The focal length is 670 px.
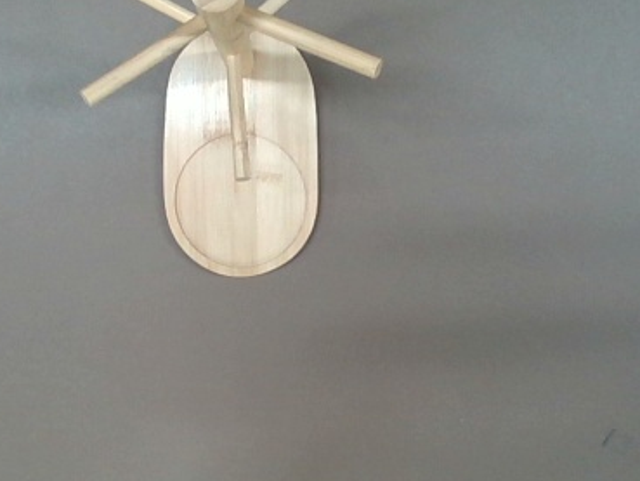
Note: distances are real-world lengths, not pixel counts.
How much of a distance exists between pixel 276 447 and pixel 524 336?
260mm

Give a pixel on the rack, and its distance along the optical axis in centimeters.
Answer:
[238,120], 47.6 centimeters

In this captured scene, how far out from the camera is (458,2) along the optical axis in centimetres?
60.6

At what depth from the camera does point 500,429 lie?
0.66 m

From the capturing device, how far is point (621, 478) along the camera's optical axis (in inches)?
26.67

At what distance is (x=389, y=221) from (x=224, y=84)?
19.2 centimetres

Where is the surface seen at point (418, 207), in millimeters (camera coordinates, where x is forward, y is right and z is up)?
(627, 88, 29)

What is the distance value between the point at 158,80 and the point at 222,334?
0.24m

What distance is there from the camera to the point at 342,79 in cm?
60.6

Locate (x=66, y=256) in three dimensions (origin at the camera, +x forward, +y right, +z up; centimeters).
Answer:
(60.7, -23.6, -1.5)

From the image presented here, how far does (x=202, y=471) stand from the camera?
646mm

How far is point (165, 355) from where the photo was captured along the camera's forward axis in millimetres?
627

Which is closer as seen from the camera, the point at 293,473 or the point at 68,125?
the point at 68,125

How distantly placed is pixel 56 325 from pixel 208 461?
0.652 feet

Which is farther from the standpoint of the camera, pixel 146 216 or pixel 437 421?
pixel 437 421

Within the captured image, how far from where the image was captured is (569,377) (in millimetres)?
659

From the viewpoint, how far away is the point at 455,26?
608 mm
